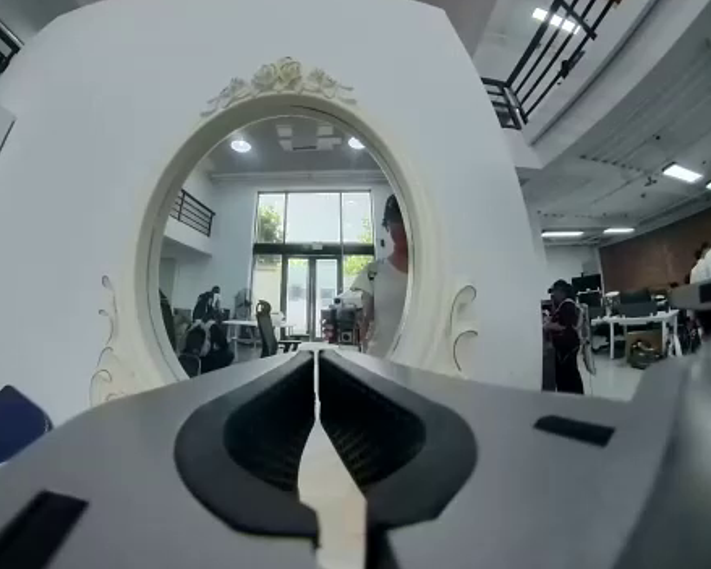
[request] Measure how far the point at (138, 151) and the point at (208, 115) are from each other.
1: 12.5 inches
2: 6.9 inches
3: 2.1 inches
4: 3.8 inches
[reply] 2
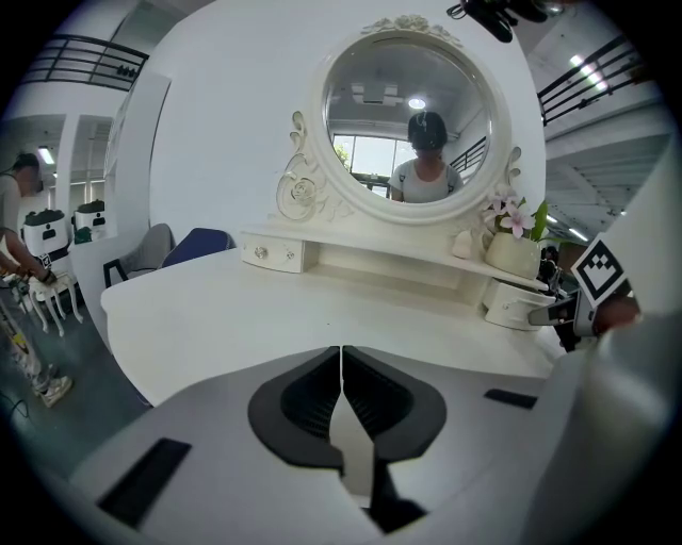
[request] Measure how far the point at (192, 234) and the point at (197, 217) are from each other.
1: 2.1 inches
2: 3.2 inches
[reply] 2
